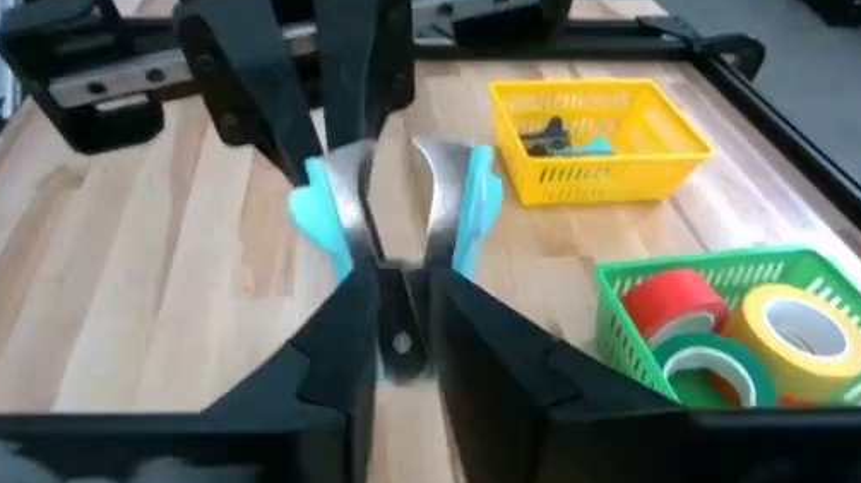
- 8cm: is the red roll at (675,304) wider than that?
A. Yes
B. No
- B
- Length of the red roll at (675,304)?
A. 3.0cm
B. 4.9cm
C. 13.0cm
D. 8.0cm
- B
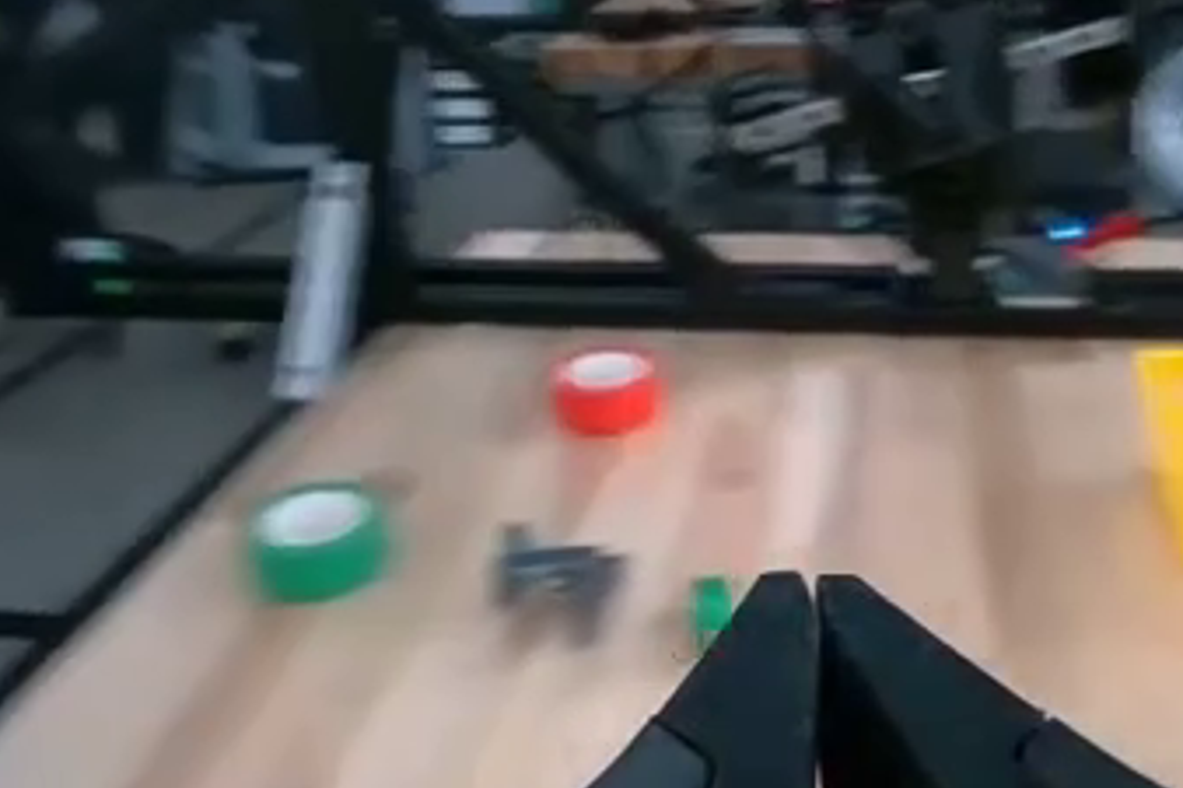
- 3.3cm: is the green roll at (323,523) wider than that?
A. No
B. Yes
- B
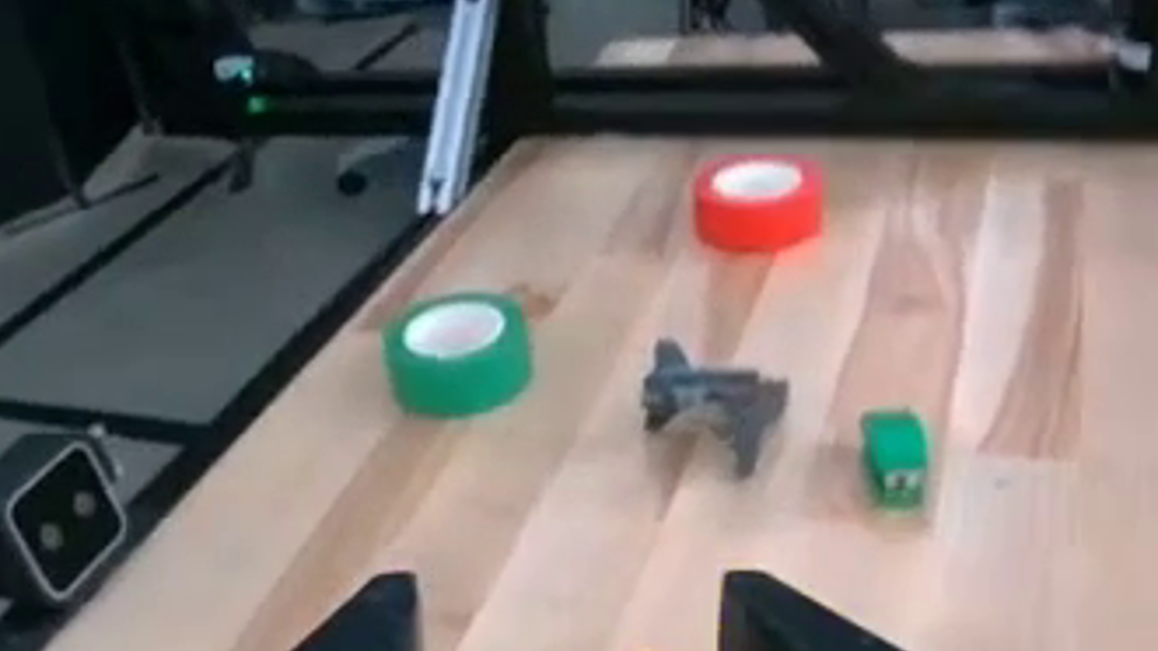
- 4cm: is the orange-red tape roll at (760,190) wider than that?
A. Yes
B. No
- A
